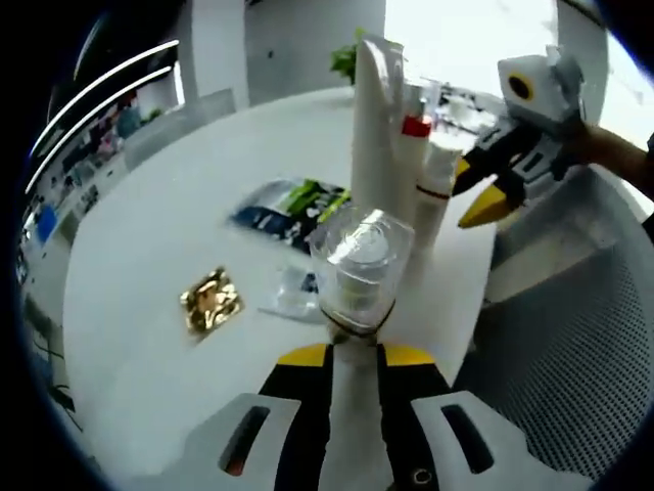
Question: What is the depth value of the surface at 301,202? Use inches. Digits only.
Answer: 10.7

Question: What is the depth value of the surface at 342,146? Use inches. Digits only.
Answer: 15.9

Question: What is the depth value of the surface at 189,171? Use inches. Digits only.
Answer: 15.0

Question: What is the depth value of the surface at 240,142? Use inches. Digits only.
Answer: 18.3

